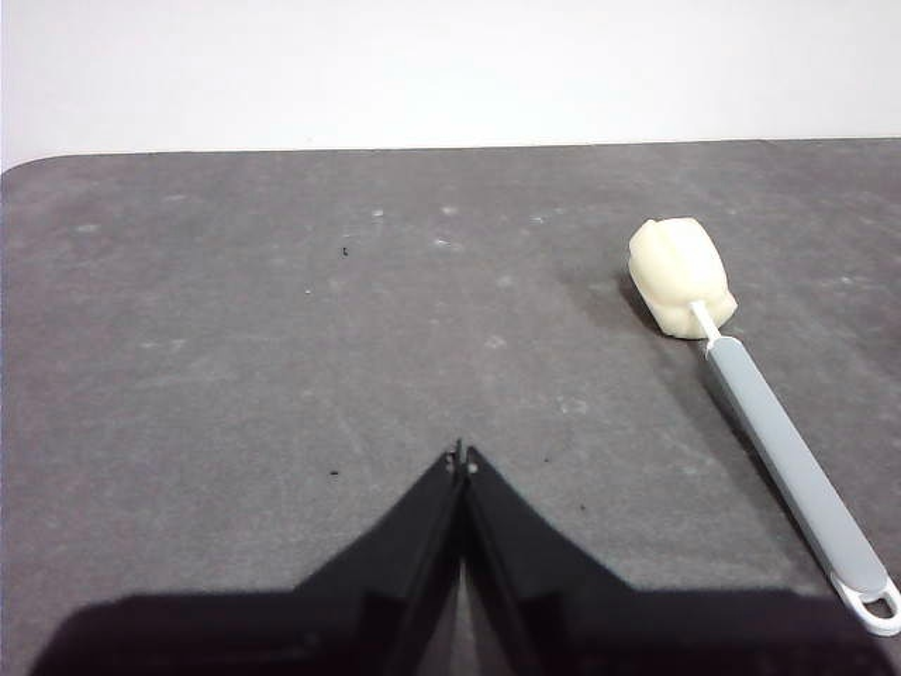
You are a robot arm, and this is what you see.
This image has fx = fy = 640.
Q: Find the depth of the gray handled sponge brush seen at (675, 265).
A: 0.388 meters
